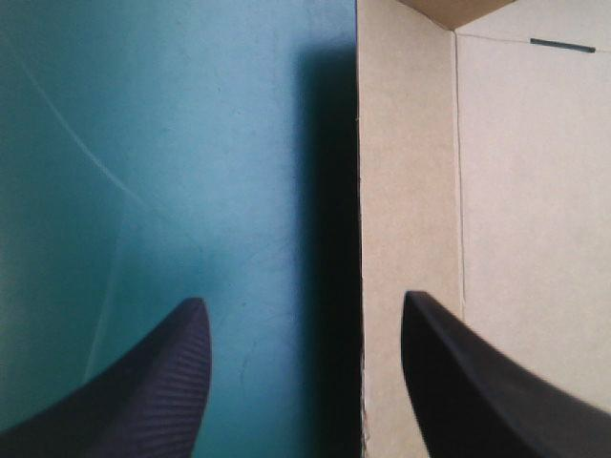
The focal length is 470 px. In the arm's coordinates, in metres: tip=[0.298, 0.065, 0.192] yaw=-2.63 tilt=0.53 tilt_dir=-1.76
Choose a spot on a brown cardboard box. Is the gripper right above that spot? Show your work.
Brown cardboard box: pixel (484, 126)
Going straight down, the gripper lands at: (217, 278)
Gap right in the image ≈ 0.171 m
Gap up in the image ≈ 0.085 m
Image right, in the arm's axes = (cos(yaw), sin(yaw)) = (cos(-2.63), sin(-2.63)) = (-0.872, -0.490)
Image up, in the arm's axes = (-sin(yaw), cos(yaw)) = (0.490, -0.872)
Move = gap right · image right + gap up · image up = 0.171 · (-0.872, -0.490) + 0.085 · (0.490, -0.872) = (-0.107, -0.158) m
Goal = tip + move = (0.298, 0.065) + (-0.107, -0.158) = (0.191, -0.093) m
Length of the move = √((-0.107)² + (-0.158)²) = 0.191 m
Lined up (within 0.02 m)? 0.191 ≥ 0.02, so no
